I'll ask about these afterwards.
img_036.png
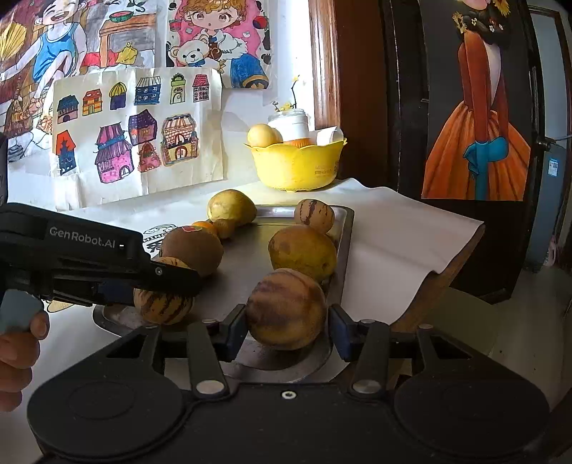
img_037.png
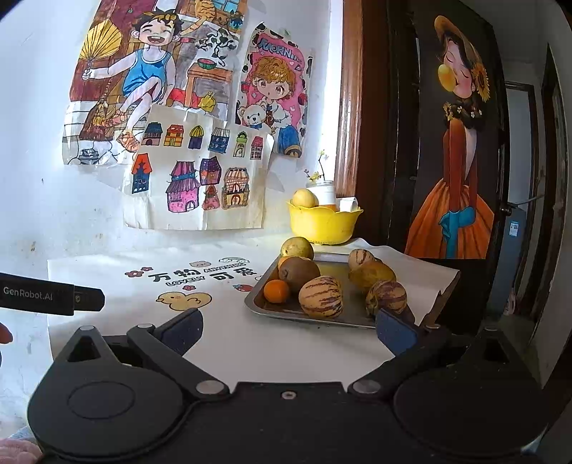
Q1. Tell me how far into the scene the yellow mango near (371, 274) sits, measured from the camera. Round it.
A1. around 36 cm

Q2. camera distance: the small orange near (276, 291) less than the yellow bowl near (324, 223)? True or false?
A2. true

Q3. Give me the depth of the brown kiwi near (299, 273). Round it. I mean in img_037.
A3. around 36 cm

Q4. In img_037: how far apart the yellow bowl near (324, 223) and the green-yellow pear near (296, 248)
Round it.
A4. around 19 cm

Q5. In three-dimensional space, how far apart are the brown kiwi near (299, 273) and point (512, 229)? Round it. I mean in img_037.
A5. around 180 cm

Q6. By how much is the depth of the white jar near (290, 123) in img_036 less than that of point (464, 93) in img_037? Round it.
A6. 41 cm

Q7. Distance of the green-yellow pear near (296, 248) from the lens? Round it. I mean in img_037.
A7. around 49 cm

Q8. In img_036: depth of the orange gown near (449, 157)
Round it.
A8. around 72 cm

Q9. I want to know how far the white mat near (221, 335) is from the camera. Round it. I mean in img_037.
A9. around 26 cm

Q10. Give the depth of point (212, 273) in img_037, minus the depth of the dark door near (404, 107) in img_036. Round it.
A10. -22 cm

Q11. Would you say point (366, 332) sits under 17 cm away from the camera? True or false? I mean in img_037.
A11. false

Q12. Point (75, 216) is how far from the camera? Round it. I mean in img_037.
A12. around 38 cm

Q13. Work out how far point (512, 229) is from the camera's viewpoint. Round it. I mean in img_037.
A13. around 134 cm

